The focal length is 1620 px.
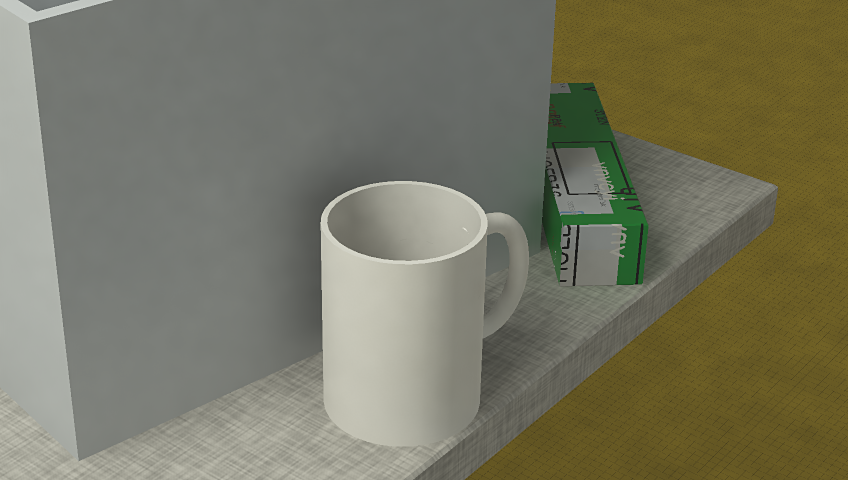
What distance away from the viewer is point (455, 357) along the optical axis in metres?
0.75

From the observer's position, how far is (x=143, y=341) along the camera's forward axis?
2.465 feet

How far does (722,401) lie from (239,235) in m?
1.29

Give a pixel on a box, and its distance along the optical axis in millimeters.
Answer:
(589, 195), 903 millimeters

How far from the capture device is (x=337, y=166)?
2.590ft

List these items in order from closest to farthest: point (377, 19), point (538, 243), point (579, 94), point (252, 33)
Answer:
point (252, 33)
point (377, 19)
point (538, 243)
point (579, 94)

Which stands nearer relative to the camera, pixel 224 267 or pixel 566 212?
pixel 224 267

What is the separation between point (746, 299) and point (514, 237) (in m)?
1.42

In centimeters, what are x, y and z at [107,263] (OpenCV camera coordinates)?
(-14.1, 1.0, 71.8)

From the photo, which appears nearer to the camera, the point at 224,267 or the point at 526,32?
the point at 224,267

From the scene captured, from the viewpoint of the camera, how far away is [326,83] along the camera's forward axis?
762 millimetres

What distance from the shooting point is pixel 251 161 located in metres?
0.75

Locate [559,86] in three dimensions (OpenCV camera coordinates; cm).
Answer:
(8.6, -9.7, 102.6)

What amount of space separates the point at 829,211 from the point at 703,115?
34.2 cm

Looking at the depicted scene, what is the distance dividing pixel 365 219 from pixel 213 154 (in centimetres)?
8.9

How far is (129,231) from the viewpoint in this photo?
2.360 ft

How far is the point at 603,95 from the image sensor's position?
2.70 m

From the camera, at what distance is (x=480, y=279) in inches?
29.49
